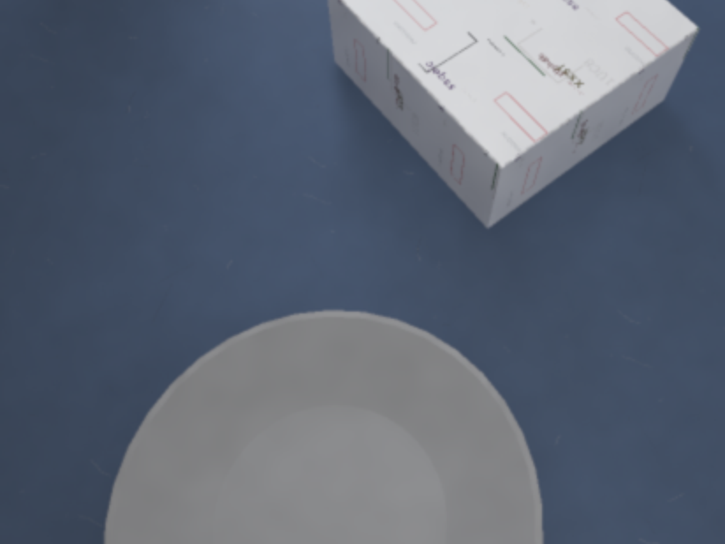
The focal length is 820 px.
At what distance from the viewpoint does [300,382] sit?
0.387m

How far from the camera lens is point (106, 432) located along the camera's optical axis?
1.284 feet

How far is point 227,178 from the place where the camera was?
1.446ft

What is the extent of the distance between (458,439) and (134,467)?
0.457ft

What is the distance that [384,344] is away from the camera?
1.251 feet

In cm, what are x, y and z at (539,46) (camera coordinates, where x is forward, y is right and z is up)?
(39.0, 8.7, 11.1)

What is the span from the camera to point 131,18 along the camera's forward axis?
0.485 metres

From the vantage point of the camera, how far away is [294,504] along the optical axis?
37.1cm

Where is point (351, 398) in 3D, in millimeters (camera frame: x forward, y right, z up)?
(386, -5, -59)

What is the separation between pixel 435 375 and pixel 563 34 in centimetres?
17.9

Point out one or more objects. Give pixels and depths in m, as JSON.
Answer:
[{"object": "plate", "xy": [326, 493], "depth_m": 0.372}, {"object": "box", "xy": [505, 44], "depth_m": 0.391}]

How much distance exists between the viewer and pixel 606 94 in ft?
1.242

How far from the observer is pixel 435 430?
0.376 metres
